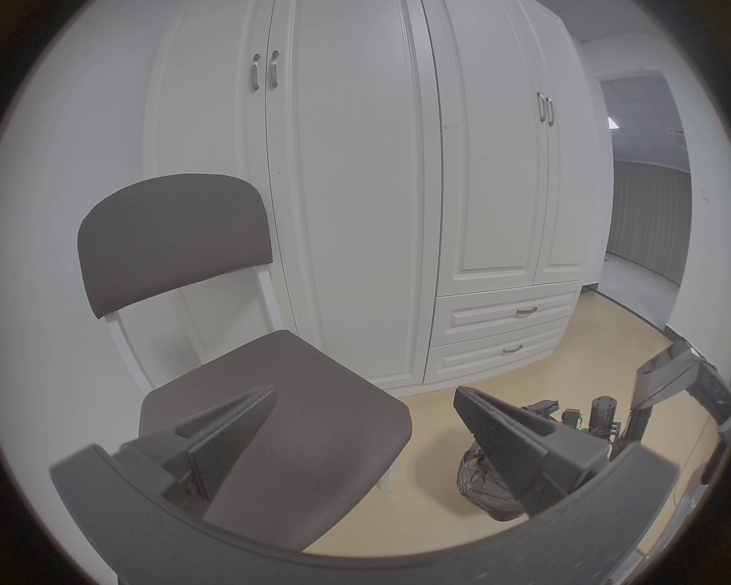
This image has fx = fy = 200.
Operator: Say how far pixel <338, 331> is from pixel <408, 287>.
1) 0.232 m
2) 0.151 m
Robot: 1
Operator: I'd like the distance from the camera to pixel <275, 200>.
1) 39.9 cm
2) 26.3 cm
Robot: 1
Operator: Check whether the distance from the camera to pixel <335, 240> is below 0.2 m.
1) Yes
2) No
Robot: 2
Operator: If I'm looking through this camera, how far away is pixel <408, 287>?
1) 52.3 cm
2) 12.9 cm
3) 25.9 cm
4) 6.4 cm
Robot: 1
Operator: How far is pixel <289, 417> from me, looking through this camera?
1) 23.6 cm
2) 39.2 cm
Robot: 1
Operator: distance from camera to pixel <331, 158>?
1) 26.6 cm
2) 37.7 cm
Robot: 2
